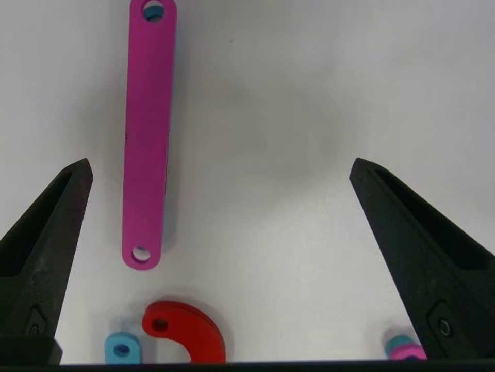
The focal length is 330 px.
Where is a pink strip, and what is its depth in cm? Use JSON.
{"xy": [150, 35], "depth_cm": 13.8}
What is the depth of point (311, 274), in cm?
18.0
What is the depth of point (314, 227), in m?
0.173
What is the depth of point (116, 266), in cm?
18.4
